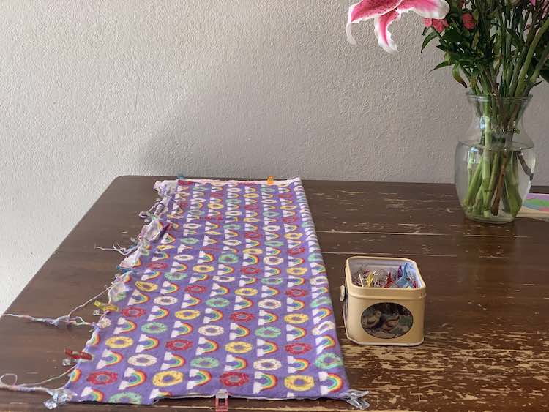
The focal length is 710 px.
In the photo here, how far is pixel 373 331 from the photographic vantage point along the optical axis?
87 centimetres

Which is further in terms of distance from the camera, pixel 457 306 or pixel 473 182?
pixel 473 182

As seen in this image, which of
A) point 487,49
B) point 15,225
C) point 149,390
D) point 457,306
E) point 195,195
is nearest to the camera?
point 149,390

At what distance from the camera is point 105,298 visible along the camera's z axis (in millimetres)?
976

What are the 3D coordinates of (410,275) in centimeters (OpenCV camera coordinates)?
(18, 9, 93)

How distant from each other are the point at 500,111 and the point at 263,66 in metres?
0.59

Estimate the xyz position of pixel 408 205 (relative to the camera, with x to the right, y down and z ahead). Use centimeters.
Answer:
(28, 0, 146)

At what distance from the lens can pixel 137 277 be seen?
3.42 ft

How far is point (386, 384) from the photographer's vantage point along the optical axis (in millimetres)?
778

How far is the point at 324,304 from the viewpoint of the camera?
953 millimetres

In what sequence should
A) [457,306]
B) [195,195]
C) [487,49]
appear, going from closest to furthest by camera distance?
[457,306] < [487,49] < [195,195]

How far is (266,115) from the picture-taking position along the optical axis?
5.40 ft

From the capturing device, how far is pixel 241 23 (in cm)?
159

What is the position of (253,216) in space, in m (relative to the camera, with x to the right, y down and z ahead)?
(-0.04, 0.02, 1.33)

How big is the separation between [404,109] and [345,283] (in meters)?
0.77

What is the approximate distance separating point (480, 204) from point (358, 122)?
1.38ft

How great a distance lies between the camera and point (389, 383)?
2.56 feet

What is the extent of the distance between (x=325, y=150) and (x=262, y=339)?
0.86 meters

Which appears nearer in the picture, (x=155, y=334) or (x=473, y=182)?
(x=155, y=334)

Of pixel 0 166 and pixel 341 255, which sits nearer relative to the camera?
pixel 341 255

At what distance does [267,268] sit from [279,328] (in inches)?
8.1

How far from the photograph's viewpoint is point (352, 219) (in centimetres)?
136

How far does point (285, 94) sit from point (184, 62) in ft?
0.79
